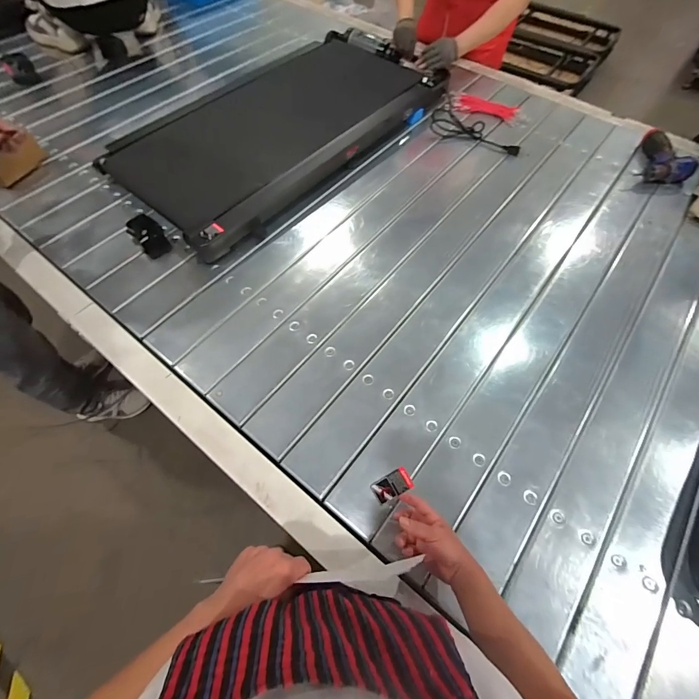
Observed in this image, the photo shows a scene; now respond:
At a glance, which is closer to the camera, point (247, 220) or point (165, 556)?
point (247, 220)

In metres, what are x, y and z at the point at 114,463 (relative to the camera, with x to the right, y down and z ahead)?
(-0.867, 0.423, 1.335)

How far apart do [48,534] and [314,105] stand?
1.891 metres

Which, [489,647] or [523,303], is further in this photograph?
[523,303]

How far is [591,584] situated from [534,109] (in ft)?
4.812

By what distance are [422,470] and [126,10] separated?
1985 mm

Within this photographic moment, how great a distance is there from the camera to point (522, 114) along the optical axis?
1244mm

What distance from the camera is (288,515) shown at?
600mm

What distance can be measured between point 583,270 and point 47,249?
1347 mm

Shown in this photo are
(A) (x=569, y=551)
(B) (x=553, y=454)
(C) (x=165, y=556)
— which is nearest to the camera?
(A) (x=569, y=551)

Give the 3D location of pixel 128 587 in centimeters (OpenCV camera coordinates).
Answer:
(-72.4, 77.9, 118.5)

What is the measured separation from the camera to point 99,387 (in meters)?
1.331

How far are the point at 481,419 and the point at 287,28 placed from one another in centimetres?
196.5

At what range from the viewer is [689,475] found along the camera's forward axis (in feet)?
2.089

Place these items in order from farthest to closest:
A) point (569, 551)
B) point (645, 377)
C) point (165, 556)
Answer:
point (165, 556) > point (645, 377) > point (569, 551)

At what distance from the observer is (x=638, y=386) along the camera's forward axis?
0.743 metres

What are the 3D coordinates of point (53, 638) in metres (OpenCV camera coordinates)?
(-0.923, 0.901, 1.125)

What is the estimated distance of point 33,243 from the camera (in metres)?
0.916

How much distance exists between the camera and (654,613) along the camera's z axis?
54.9cm

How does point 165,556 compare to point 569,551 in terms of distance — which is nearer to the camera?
point 569,551

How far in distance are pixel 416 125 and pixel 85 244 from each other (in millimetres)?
1072

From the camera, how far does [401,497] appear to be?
578 millimetres

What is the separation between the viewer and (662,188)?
108.2cm
